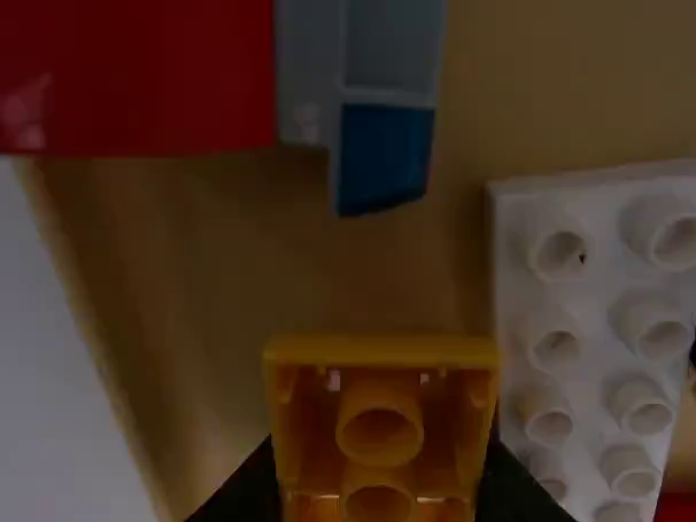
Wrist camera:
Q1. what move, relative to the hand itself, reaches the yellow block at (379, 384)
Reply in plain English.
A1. 0.0 inches left, 1.2 inches up and 0.7 inches back in the hand's frame.

